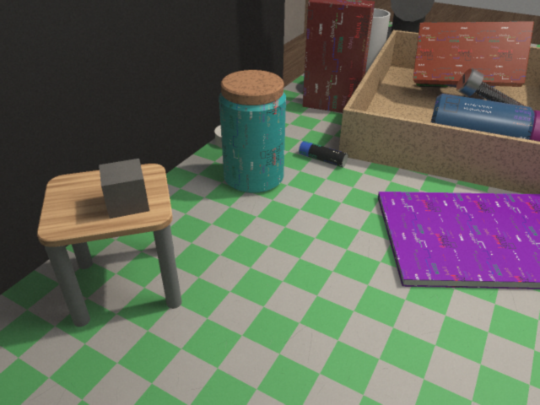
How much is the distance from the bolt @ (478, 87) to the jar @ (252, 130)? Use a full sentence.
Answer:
The direct distance between the bolt @ (478, 87) and the jar @ (252, 130) works out to 35.8 cm.
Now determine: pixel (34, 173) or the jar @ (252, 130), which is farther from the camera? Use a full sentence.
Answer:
Depth comparison of pixel (34, 173) and the jar @ (252, 130): the farther is pixel (34, 173).
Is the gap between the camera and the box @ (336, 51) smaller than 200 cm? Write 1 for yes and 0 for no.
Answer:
1
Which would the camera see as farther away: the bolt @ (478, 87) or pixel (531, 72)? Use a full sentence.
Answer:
In terms of distance to the camera, between the bolt @ (478, 87) and pixel (531, 72) the larger belongs to pixel (531, 72).
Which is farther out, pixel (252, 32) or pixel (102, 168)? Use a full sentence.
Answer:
Of pixel (252, 32) and pixel (102, 168), the camera is farther from pixel (252, 32).
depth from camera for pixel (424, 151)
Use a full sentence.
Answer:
The distance between the camera and pixel (424, 151) comes out to 64.2 cm.
